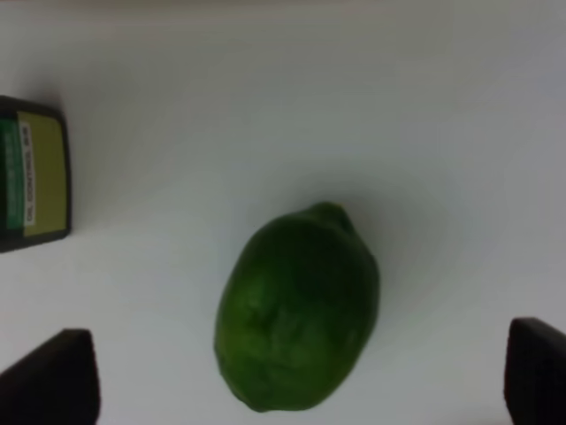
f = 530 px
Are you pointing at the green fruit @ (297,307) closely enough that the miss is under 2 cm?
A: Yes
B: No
B: No
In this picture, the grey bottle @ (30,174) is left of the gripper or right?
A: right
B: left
B: left
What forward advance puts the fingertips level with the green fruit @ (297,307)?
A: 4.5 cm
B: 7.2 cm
B: 7.2 cm
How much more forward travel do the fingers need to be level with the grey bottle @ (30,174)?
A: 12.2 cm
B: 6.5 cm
A: 12.2 cm
